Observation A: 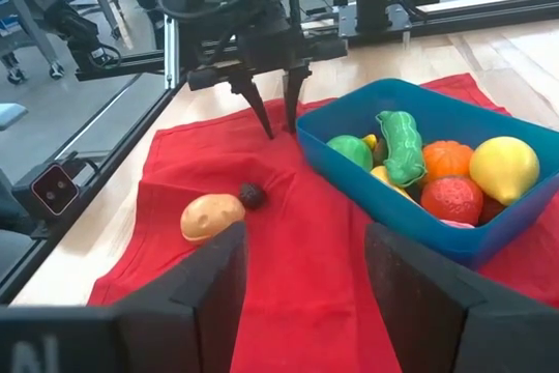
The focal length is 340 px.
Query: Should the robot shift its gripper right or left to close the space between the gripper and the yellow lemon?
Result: right
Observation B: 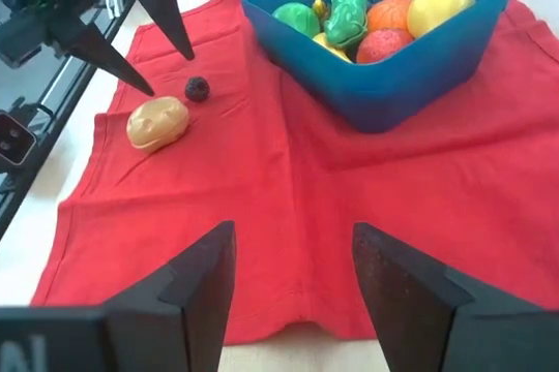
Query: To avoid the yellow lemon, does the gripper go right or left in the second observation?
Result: left
